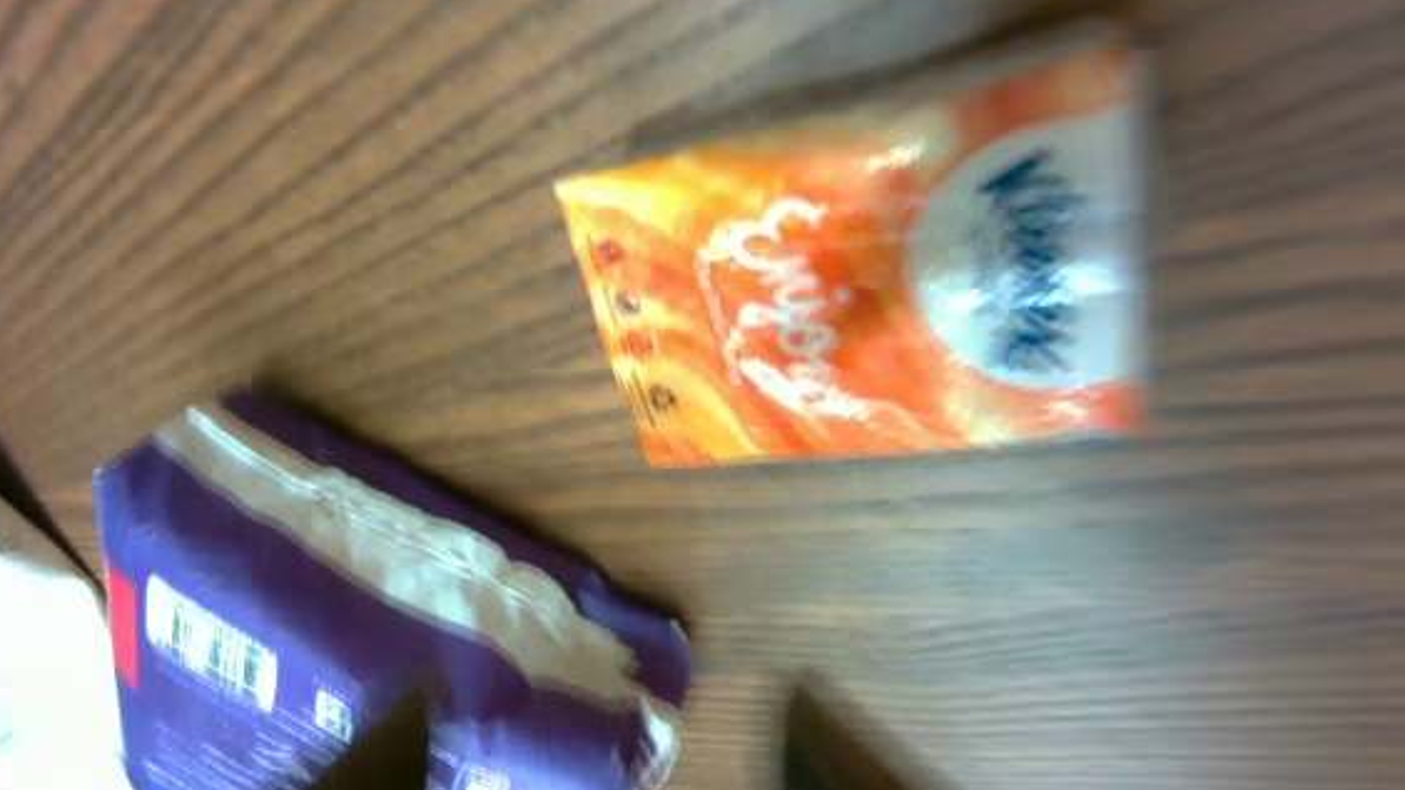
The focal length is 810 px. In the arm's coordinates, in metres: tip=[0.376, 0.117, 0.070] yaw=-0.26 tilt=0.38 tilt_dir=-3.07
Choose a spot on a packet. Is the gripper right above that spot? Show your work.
Packet: at (863, 270)
Going straight down, the gripper lands at: (714, 472)
Gap right in the image ≈ 0.019 m
Gap up in the image ≈ 0.039 m
Image right, in the arm's axes = (cos(yaw), sin(yaw)) = (cos(-0.26), sin(-0.26)) = (0.966, -0.257)
Image up, in the arm's axes = (-sin(yaw), cos(yaw)) = (0.257, 0.966)
Move = gap right · image right + gap up · image up = 0.019 · (0.966, -0.257) + 0.039 · (0.257, 0.966) = (0.028, 0.033) m
Target = tip + move = (0.376, 0.117) + (0.028, 0.033) = (0.404, 0.150) m
Length of the move = √(0.028² + 0.033²) = 0.043 m
Lined up (within 0.02 m)? 0.043 ≥ 0.02, so no
